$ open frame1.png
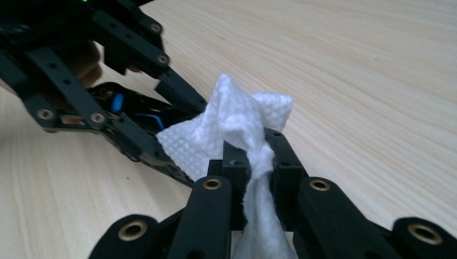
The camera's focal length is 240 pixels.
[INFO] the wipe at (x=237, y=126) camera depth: 86 millimetres.
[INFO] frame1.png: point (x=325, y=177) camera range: 165 millimetres.
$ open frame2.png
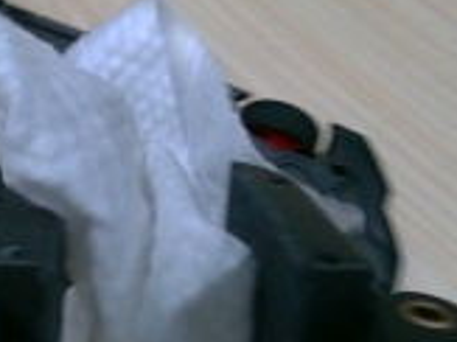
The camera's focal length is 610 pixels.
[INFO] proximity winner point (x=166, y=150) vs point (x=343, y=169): Point (x=166, y=150).
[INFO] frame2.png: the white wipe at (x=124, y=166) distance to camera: 85 millimetres.
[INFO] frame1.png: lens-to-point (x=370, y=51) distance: 249 millimetres.
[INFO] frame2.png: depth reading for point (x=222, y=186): 98 millimetres.
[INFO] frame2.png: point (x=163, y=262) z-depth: 83 millimetres.
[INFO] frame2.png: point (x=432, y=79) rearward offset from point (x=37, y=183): 134 millimetres.
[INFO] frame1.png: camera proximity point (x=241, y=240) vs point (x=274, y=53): Point (x=241, y=240).
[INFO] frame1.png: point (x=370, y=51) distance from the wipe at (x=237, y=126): 236 millimetres.
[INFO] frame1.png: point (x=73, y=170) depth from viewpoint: 202 millimetres.
